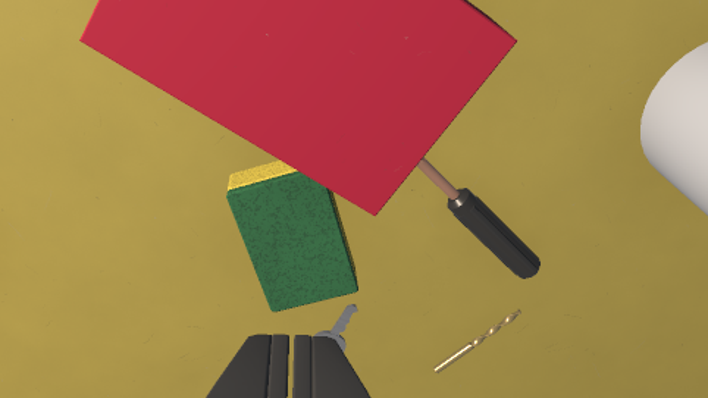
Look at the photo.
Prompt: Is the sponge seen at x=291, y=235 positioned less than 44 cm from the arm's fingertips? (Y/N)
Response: Y

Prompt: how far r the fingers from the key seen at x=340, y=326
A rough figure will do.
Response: 38 cm

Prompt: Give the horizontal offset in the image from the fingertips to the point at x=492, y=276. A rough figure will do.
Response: right: 13 cm

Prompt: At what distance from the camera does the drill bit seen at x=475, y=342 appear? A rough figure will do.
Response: 47 cm

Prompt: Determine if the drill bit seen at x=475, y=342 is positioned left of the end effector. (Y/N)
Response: N

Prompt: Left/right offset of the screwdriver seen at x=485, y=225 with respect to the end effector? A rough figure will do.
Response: right: 11 cm

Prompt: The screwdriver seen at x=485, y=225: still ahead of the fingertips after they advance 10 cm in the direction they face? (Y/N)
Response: Y

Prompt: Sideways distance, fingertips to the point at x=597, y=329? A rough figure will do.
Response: right: 21 cm

